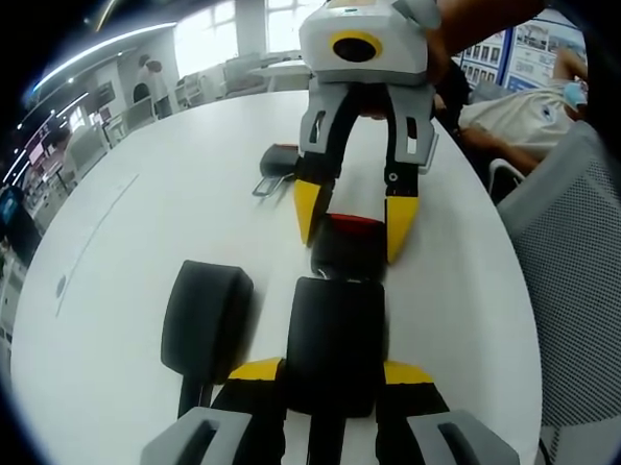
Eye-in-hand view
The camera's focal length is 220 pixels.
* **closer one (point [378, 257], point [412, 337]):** point [412, 337]
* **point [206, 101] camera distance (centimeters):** 300.3
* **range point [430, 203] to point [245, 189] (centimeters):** 19.7
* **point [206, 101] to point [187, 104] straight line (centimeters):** 39.0
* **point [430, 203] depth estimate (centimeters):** 20.4
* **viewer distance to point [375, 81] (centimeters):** 12.5
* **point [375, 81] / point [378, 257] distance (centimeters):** 12.6
